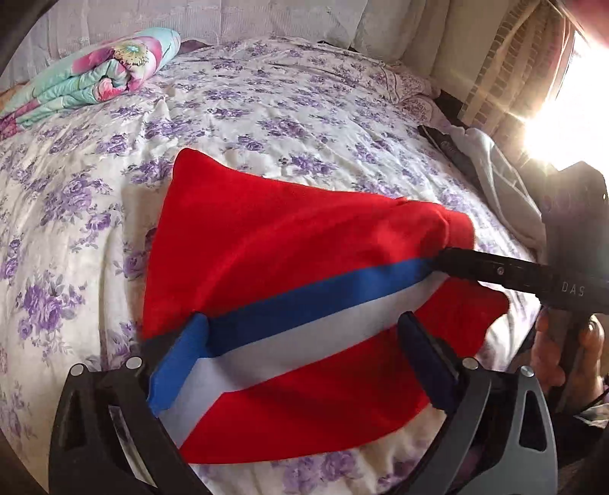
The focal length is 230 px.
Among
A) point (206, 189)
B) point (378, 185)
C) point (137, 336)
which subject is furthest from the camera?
point (378, 185)

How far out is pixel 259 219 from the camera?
0.405 feet

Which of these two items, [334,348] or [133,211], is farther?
[133,211]

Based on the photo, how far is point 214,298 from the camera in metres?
0.106

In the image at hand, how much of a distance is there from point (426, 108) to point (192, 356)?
3.205 ft

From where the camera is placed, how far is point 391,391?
0.096 meters

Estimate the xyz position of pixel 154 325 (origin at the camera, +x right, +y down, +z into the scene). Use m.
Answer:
(-0.073, 0.037, 0.094)

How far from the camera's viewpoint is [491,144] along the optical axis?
39.4 centimetres

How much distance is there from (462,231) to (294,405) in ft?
0.512

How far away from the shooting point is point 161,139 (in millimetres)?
204

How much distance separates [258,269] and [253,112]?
288 millimetres

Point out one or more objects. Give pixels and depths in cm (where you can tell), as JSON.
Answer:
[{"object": "grey-white garment", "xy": [502, 182]}, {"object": "rolled floral blanket", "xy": [94, 80]}, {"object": "bed", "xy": [266, 114], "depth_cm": 30.4}]

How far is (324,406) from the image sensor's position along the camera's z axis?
0.305 feet

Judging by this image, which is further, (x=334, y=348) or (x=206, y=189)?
(x=206, y=189)

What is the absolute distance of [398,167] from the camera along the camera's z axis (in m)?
0.304

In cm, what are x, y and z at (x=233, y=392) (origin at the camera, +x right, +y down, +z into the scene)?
(-3.3, 6.8, 9.3)

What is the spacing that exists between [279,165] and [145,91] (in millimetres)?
318

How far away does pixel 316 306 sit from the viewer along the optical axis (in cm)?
10.7
